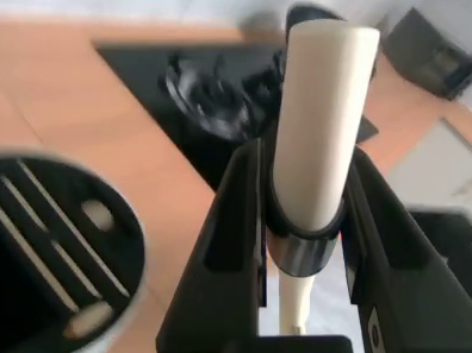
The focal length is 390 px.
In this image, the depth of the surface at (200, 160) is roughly 65.0 cm.
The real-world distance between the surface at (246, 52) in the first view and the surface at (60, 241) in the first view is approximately 89.0 cm.
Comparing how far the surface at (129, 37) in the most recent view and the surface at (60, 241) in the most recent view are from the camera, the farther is the surface at (129, 37) in the most recent view.
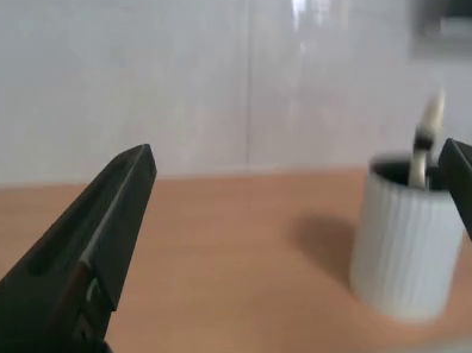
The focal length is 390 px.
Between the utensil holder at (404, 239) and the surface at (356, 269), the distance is 10.7 cm.
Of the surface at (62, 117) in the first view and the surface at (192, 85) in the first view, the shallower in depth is the surface at (62, 117) in the first view.
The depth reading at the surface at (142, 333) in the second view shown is 49.5 cm.
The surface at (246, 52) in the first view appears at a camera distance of 103.3 cm.
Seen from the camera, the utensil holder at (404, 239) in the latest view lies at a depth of 46.8 cm.
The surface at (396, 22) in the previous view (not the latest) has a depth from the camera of 192.9 cm.
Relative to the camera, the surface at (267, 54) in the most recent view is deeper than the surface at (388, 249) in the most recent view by 39.5 cm.
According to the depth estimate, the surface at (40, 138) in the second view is 88.3 cm from the camera.
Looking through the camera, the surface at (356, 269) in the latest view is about 55.2 cm away.
